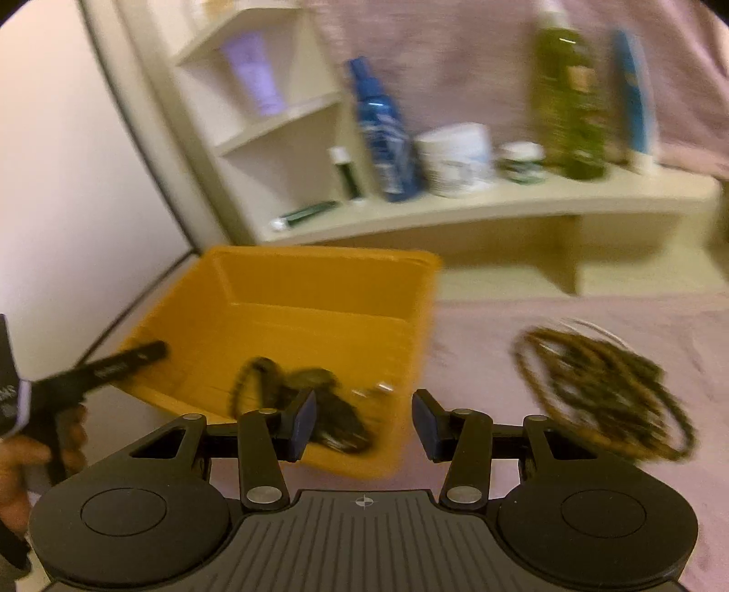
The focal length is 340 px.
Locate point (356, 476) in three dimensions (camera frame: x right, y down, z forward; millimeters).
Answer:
(-3, 86, 166)

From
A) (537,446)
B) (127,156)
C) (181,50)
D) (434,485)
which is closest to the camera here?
(537,446)

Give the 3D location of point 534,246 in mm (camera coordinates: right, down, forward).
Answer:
(201, -77, 357)

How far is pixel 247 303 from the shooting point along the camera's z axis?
1.309 ft

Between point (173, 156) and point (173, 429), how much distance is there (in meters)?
0.502

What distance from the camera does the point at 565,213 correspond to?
0.230m

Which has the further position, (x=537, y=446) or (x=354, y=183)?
(x=354, y=183)

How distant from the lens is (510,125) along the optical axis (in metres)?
0.268

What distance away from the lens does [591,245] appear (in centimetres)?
31.7

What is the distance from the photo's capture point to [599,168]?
0.725 ft

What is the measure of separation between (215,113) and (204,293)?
8.38 inches

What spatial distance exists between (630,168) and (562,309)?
0.518ft

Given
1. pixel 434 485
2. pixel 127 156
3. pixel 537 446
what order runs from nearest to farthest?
pixel 537 446
pixel 434 485
pixel 127 156

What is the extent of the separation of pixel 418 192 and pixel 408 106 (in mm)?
91

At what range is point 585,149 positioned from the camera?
215 millimetres

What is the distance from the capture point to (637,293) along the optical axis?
9.57 inches

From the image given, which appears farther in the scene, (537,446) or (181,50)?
(181,50)

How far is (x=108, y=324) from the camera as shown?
40.3 centimetres

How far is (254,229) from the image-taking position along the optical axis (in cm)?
38.7

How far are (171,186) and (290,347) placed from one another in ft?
1.170

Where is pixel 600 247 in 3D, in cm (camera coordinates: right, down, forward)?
(27.0, -7.4, 31.2)

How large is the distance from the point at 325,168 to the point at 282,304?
7.03 inches

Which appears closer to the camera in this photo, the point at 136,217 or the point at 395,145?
the point at 395,145
